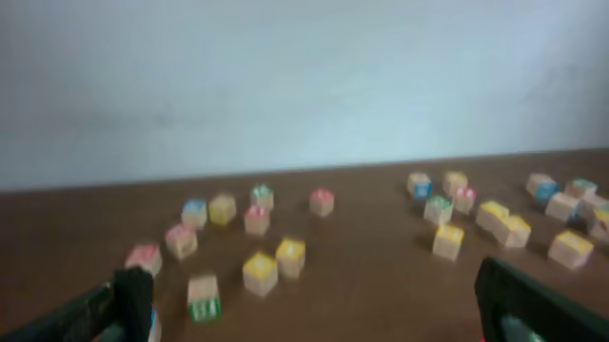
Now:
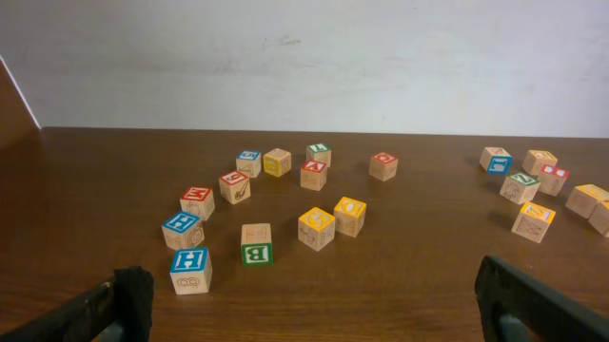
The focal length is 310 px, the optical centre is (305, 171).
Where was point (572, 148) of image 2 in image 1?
[481, 167]
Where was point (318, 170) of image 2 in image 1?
[260, 216]
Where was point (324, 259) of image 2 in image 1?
[270, 303]
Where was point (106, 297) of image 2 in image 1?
on the gripper
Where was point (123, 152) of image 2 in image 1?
[61, 214]
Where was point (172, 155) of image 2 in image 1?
[115, 212]
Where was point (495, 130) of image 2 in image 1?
[419, 156]
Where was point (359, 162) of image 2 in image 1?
[300, 200]
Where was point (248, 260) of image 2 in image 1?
[197, 315]
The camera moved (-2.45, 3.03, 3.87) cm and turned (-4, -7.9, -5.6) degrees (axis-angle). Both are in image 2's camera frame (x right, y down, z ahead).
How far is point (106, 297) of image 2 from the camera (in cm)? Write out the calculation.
Match in image 1: it moves with the camera, so can't triangulate
Depth by eye ≈ 7.5 cm
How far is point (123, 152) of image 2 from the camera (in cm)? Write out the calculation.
Match in image 1: (61, 214)
Lens distortion: small
Corrected for the turn = (61, 214) rotated by (4, 7.9, 5.6) degrees = (123, 170)
Parallax in y = 170 - 152 = 18 px
Pixels from centre = 170 - 171 = -1 px
Depth = (focal length * move down - pixels from centre * move ahead) / parallax = (310 * 3.03 - (-1) * 3.87) / 18 = (939.3 - (-3.87)) / 18 = 943.17 / 18 = 52.4 cm
